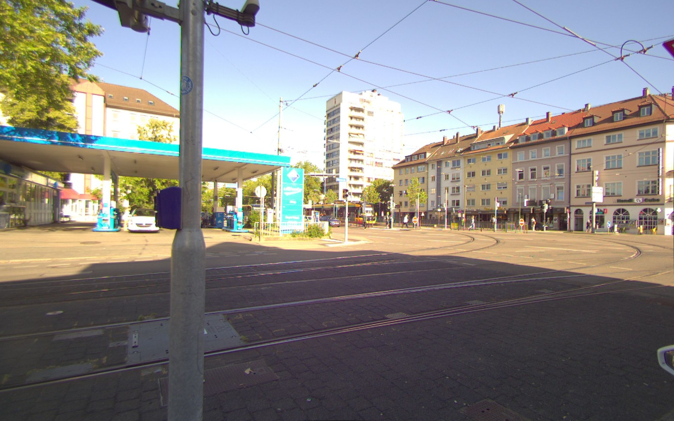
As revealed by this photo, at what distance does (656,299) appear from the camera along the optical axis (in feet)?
19.2

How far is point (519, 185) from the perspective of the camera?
62.0m

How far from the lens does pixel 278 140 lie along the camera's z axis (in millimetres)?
32481

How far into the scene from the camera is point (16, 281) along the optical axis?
6540mm

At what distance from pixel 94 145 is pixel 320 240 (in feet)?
43.2

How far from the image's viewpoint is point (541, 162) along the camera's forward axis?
192ft

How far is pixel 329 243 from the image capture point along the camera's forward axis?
55.9 feet

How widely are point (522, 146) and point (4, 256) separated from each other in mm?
67586

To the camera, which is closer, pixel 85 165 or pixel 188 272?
pixel 188 272

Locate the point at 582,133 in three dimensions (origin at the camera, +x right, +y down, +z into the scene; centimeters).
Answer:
(3737, -1174, 5325)

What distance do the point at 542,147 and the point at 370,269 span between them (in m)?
61.7

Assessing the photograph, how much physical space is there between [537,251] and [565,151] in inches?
2033

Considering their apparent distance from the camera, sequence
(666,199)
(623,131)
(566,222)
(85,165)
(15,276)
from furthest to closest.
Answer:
1. (566,222)
2. (623,131)
3. (666,199)
4. (85,165)
5. (15,276)

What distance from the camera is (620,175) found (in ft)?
161

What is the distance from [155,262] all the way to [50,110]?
48102 millimetres

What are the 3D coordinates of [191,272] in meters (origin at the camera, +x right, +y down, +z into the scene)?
(-3.35, 1.29, 7.81)

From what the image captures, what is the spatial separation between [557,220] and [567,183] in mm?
6110

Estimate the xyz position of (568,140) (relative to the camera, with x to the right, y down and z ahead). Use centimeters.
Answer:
(3639, -1108, 5486)

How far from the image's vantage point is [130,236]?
1691 centimetres

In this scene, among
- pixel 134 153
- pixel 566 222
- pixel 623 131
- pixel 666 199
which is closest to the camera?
pixel 134 153

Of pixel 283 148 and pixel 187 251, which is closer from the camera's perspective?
pixel 187 251

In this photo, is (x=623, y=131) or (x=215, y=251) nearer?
(x=215, y=251)

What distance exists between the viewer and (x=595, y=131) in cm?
5167
